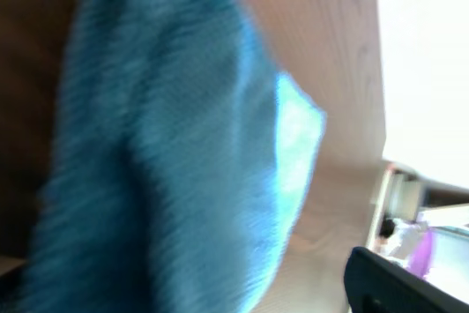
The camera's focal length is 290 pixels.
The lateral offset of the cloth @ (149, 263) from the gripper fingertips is 0.6 inches to the left.
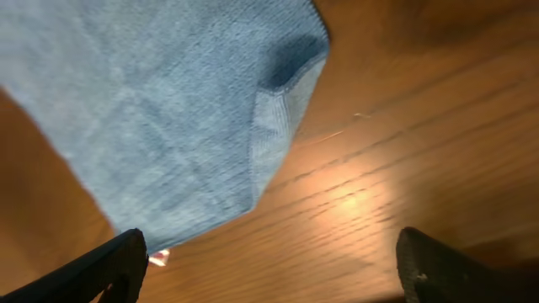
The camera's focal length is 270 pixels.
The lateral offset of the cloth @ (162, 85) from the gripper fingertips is 3.4 inches to the left.
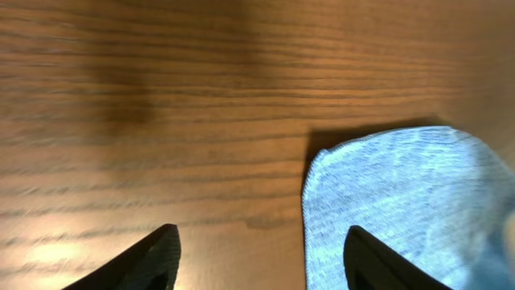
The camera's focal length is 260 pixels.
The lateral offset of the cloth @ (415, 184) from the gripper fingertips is 5.9 inches to the right.
